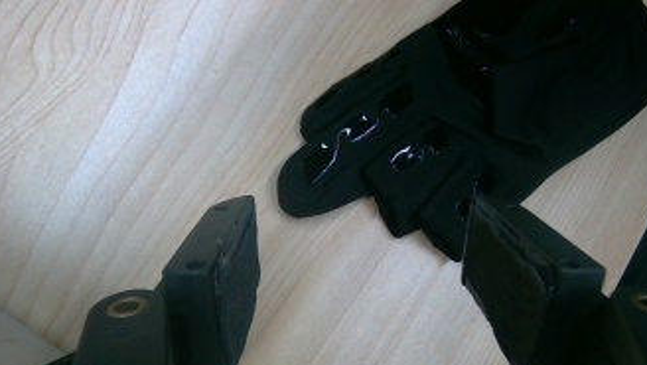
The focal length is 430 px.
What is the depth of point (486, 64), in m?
0.199
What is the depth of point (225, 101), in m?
0.191
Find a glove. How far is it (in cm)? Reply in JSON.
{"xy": [515, 81], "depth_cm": 19.9}
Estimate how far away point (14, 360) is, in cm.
12.5
